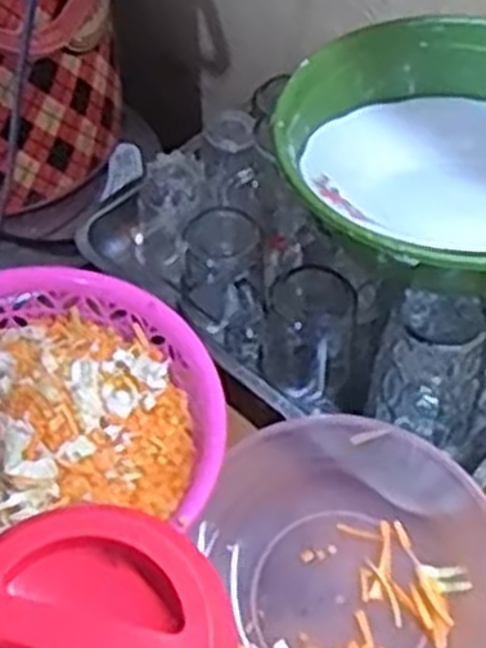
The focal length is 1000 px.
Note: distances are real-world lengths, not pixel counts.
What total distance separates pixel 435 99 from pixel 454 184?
0.269 feet

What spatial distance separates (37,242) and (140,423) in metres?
0.31

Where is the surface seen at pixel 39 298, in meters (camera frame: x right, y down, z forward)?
(-0.160, -0.020, 0.772)

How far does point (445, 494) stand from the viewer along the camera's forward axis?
2.277 feet

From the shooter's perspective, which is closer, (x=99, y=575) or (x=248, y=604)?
(x=99, y=575)

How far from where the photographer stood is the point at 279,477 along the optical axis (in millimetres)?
696

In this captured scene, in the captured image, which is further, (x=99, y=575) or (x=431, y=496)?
(x=431, y=496)

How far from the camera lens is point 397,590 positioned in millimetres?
669

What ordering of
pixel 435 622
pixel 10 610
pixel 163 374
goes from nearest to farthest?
1. pixel 10 610
2. pixel 435 622
3. pixel 163 374

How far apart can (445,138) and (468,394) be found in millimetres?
183

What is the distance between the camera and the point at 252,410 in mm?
775

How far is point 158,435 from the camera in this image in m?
0.70

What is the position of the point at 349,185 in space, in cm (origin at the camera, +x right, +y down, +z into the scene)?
(7.3, -9.6, 69.0)

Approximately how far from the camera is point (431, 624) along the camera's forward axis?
0.65 meters

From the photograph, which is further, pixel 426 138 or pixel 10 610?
pixel 426 138

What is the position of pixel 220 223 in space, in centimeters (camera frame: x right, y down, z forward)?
(-1.8, -8.1, 79.6)

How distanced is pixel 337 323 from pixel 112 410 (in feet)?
0.59

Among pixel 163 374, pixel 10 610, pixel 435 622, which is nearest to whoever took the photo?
pixel 10 610

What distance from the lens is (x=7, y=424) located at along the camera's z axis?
69.5 cm

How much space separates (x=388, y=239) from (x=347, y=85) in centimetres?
17.5

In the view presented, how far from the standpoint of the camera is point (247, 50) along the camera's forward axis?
3.435 feet

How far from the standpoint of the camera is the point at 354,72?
2.405 feet

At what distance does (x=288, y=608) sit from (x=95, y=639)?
0.27m
